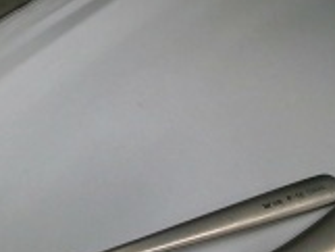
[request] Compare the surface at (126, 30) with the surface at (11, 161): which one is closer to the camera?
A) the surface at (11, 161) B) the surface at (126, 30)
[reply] A)
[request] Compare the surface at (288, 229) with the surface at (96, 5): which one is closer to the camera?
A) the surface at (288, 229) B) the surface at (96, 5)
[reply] A)
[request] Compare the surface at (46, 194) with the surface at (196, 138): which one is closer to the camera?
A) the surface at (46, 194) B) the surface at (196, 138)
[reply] A)
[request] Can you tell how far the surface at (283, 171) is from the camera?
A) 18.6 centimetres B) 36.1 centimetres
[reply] A)
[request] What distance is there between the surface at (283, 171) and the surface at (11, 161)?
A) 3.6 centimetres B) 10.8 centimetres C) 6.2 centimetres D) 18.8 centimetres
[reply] B)
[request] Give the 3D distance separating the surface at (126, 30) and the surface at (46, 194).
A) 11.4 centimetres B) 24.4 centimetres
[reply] A)
